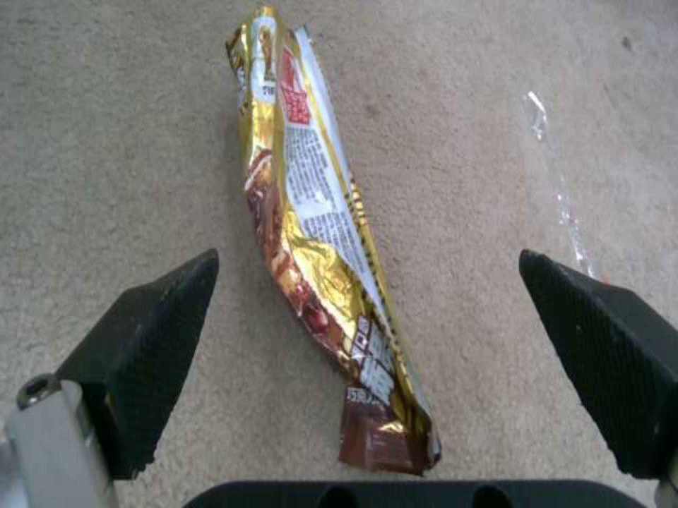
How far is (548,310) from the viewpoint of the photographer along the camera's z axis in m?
0.104

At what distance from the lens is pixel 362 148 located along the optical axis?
0.804 feet

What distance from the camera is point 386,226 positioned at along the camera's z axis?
233 millimetres

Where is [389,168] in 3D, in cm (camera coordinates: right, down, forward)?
(3.6, -4.8, 24.5)

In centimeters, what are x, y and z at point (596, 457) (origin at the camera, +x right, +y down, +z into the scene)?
(16.7, 9.7, 22.1)

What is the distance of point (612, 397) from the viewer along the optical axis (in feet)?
0.264

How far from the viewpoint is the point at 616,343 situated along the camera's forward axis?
0.259ft

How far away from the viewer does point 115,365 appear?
2.57 inches

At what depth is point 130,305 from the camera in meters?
0.083

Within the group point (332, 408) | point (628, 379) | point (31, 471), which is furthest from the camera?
point (332, 408)

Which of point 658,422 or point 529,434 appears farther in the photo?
point 529,434

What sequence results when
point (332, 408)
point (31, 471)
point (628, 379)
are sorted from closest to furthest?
point (31, 471), point (628, 379), point (332, 408)

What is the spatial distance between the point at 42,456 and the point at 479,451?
209mm

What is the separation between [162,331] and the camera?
0.262 feet

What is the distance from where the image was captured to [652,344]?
73 millimetres

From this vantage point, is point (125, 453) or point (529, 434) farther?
point (529, 434)

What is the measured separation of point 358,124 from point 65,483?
22.7 cm

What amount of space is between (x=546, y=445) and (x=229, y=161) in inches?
9.49

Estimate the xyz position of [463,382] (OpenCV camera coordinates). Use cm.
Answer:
(7.8, 5.8, 21.5)

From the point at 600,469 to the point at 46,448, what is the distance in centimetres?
28.3

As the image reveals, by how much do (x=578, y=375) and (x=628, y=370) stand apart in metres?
0.018

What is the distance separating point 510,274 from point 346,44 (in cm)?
18.0
